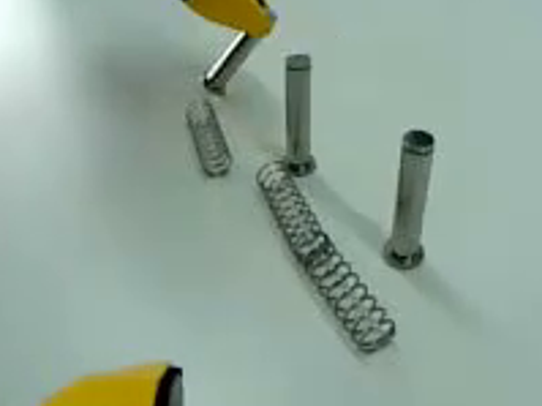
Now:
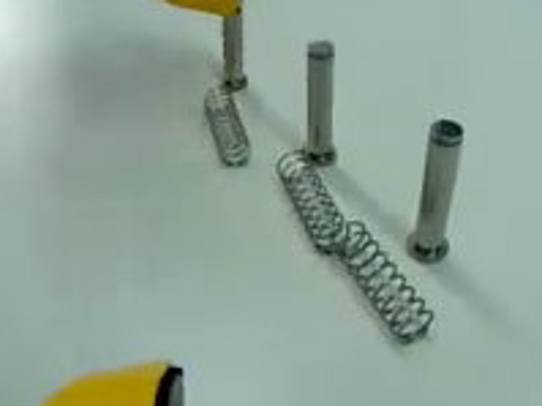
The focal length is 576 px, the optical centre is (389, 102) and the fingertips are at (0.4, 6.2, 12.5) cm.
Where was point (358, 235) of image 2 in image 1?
[322, 246]
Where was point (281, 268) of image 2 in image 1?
[262, 276]
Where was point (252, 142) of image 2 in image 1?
[232, 153]
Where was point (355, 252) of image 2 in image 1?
[319, 262]
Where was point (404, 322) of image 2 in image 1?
[366, 331]
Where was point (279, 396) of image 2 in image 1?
[259, 400]
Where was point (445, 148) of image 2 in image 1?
[417, 157]
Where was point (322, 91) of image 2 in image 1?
[300, 102]
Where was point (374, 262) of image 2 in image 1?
[337, 273]
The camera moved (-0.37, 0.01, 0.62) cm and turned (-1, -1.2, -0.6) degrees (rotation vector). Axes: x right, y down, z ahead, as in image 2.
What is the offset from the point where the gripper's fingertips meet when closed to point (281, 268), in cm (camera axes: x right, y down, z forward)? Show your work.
In image 1: (262, 276)
Lens distortion: small
With the camera's turn undone = (262, 276) rotated by (1, 1.2, 0.6) degrees = (273, 263)
Parallax in x = 273 - 281 = -8 px, too small to triangulate
Estimated depth: about 20.7 cm
Right of the camera: about -4.0 cm
Down from the camera: about 6.2 cm
From the fingertips = (right, down, depth) - fingertips = (-4.0, 6.2, 20.7) - (0.4, 6.2, 12.5) = (-4.4, 0.0, 8.2) cm
Is that point where the fingertips would close? no
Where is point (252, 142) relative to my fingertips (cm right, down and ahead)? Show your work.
In image 1: (232, 153)
Lens distortion: small
With the camera's turn undone = (232, 153) rotated by (1, 1.2, 0.6) degrees = (245, 141)
Parallax in x = 245 - 252 = -7 px, too small to triangulate
Estimated depth: about 27.4 cm
Right of the camera = (x - centre x) * depth / focal length = (252 - 389) * 27.4 / 576 = -6.5 cm
Down from the camera = (y - centre y) * depth / focal length = (142 - 102) * 27.4 / 576 = 1.9 cm
From the fingertips = (right, down, depth) - fingertips = (-6.5, 1.9, 27.4) - (0.4, 6.2, 12.5) = (-6.9, -4.3, 14.9) cm
Is that point where the fingertips would close? no
